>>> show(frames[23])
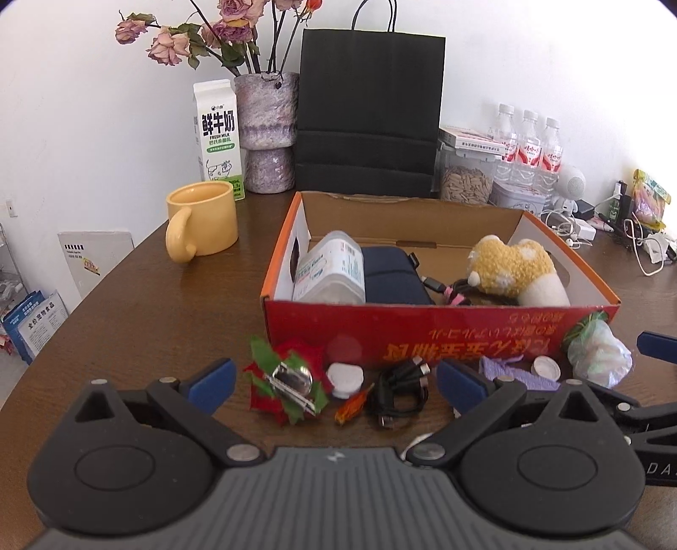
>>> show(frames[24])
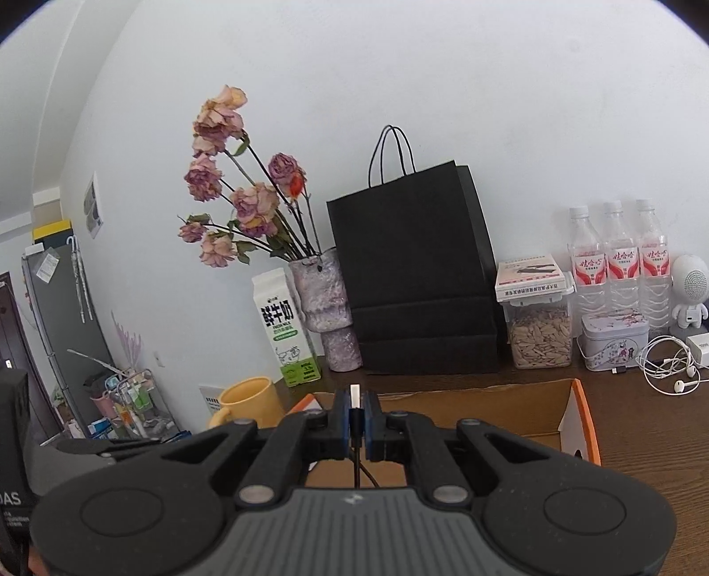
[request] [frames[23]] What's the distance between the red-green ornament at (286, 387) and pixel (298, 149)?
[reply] 468mm
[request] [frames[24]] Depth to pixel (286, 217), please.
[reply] 661mm
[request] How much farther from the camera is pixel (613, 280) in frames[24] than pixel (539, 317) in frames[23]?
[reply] 180mm
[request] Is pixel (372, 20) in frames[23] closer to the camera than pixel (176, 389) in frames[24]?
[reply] yep
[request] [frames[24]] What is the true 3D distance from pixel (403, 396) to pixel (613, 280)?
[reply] 376mm
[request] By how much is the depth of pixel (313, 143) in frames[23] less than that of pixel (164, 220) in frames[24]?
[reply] 518mm
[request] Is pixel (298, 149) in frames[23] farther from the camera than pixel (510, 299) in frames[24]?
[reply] yep
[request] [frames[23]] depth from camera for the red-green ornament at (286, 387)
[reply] 197mm
